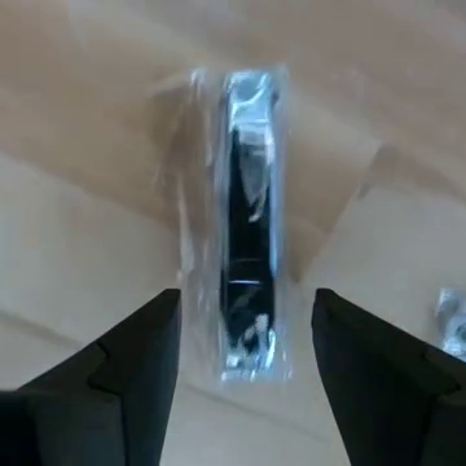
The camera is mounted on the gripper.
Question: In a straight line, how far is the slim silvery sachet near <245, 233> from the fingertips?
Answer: About 1.9 centimetres.

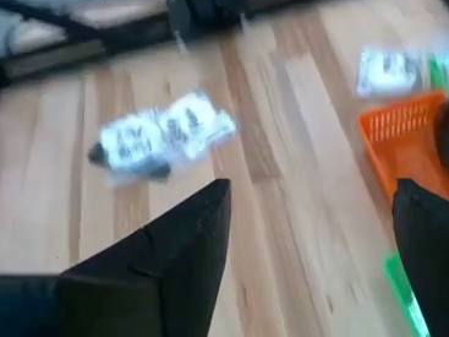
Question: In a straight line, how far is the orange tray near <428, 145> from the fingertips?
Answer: About 41.9 centimetres.

